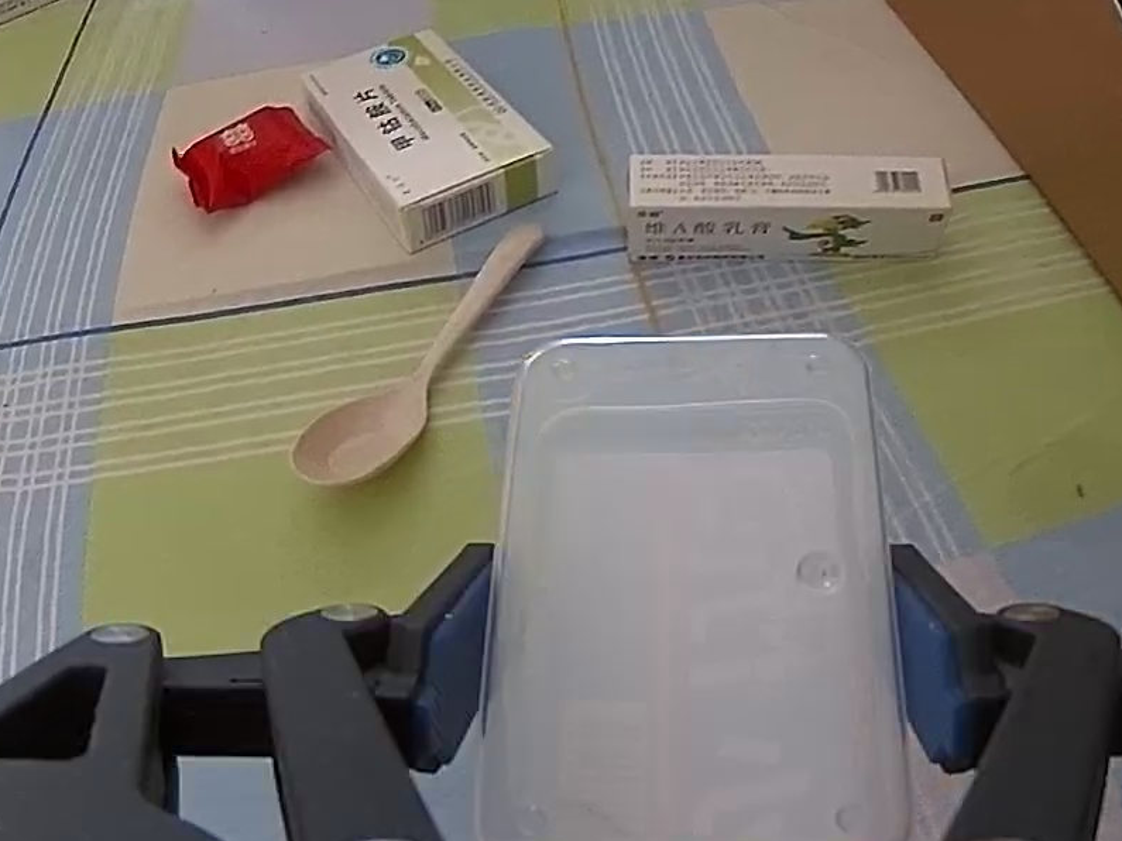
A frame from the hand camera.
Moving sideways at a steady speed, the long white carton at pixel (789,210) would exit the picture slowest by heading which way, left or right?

left

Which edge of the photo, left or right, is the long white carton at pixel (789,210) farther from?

left

